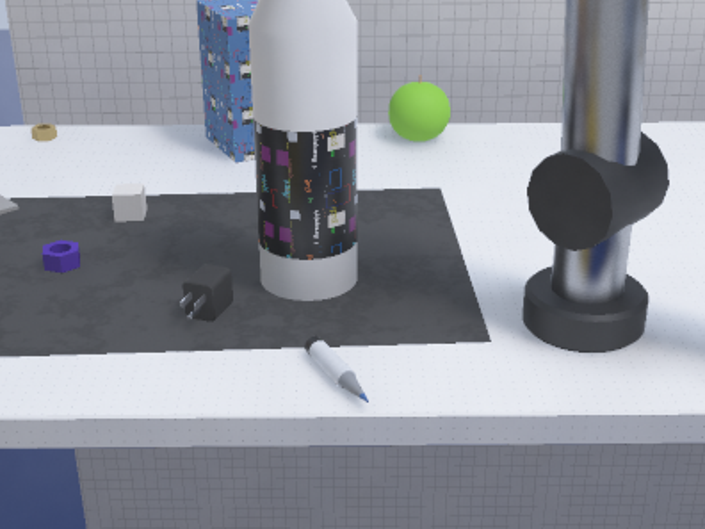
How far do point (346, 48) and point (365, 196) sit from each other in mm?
308

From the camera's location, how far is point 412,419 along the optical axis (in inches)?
31.81

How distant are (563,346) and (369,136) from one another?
1.750 feet

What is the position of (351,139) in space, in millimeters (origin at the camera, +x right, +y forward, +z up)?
(-1, 925, 104)

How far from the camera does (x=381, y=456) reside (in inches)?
70.84

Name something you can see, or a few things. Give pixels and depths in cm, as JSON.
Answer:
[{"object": "block", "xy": [129, 202], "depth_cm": 111.0}, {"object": "marker", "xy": [333, 366], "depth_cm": 83.9}]

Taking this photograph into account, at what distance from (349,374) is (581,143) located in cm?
24.7

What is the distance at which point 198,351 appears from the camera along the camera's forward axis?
34.94 inches

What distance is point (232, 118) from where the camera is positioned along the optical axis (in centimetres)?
124.2

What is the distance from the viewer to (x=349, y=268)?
38.34 inches

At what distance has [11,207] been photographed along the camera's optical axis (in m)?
1.141

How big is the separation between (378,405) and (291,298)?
0.183 m

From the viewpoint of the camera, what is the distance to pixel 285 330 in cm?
91.8

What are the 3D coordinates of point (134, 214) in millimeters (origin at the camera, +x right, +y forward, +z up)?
(-221, 1116, 50)

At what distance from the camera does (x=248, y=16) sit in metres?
1.203
